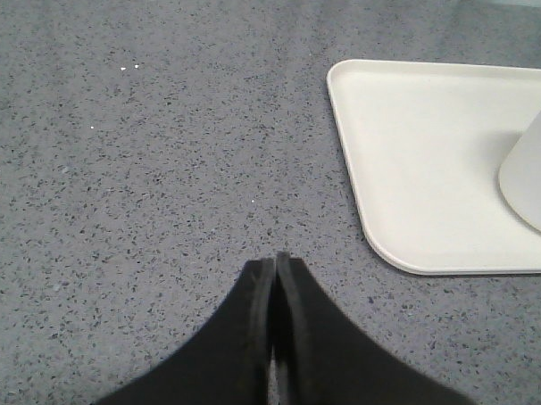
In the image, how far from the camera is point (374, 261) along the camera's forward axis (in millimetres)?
282

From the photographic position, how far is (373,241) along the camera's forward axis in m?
0.274

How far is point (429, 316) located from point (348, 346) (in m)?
0.209

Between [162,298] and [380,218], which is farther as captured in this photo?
[380,218]

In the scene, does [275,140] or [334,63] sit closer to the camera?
[275,140]

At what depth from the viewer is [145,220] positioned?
0.281m

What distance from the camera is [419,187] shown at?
0.324 m

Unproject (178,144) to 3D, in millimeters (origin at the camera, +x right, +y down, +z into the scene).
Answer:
(-69, -44, 325)

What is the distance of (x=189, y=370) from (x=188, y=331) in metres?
0.182

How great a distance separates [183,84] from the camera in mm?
369

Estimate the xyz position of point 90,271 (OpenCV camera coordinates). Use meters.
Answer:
(-0.103, 0.040, 0.256)

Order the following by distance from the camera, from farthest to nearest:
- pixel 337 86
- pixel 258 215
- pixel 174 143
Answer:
1. pixel 337 86
2. pixel 174 143
3. pixel 258 215

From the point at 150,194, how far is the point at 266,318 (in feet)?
0.722

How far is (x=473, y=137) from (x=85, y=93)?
12.56 inches

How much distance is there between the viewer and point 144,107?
1.133 ft

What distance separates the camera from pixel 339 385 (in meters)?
0.063

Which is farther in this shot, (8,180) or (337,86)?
(337,86)

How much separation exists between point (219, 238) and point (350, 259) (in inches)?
3.33

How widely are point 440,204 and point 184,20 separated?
29.9cm

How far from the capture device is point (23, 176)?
291mm

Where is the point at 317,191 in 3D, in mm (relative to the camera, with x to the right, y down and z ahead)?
(34, -8, 312)

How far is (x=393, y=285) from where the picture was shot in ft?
0.895

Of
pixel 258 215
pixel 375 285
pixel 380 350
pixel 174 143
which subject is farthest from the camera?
pixel 174 143
